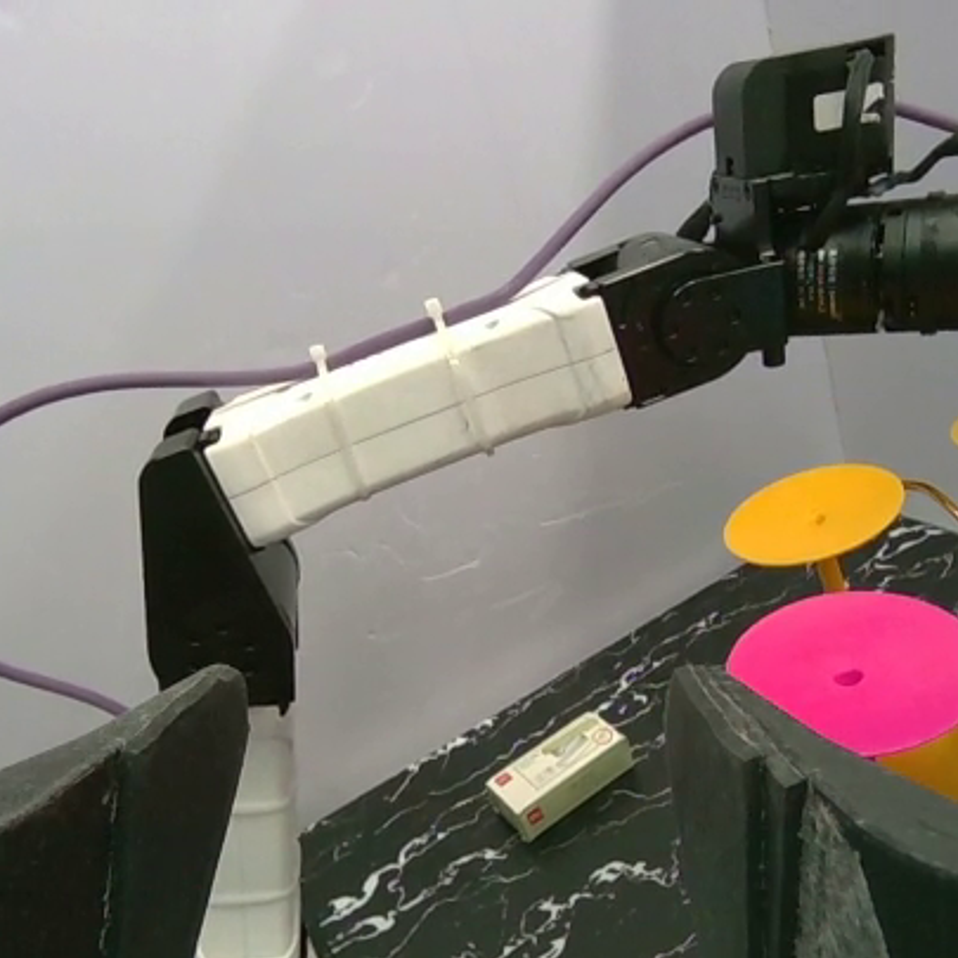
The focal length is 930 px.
The small white box located at (585, 755): how wide? Report lengths in centimetres. Just the number. -> 5.5
What's the biggest dimension of the small white box located at (585, 755)? Report lengths in centimetres. Just the number. -> 11.8
How far is the small white box located at (585, 755) from where the picture was taken? Report lengths in centimetres. Just the number. -> 75.9
